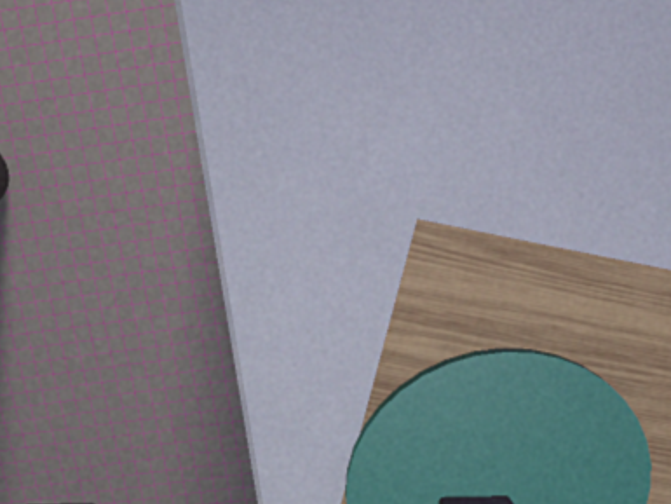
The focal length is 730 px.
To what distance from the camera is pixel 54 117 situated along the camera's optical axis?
0.906 metres

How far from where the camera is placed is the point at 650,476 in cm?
25.6

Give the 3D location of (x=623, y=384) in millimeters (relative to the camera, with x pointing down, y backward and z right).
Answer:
(44, -251, 95)

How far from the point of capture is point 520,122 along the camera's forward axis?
22.6 cm

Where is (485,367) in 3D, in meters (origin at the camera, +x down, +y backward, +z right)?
(0.037, -0.241, 0.048)

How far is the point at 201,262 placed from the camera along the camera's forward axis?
3.181 feet

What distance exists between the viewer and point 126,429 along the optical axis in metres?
1.023

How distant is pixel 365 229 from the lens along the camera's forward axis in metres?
0.230

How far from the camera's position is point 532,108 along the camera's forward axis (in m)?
0.225

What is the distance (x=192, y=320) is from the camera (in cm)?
98.9
